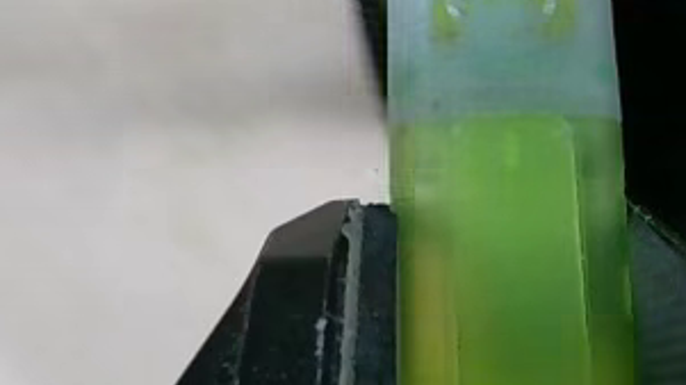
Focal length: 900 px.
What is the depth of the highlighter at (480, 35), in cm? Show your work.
Physical size ≈ 2.4 cm
Edges: (387, 39), (612, 31)
Size in the image = √((612 − 387)² + (39 − 31)²) = 225 px
Distance = focal length × physical size ÷ size in the image = 900 × 2.4 ÷ 225 = 9.6 cm
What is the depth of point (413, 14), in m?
0.095
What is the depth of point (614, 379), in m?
0.084
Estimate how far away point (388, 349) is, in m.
0.075
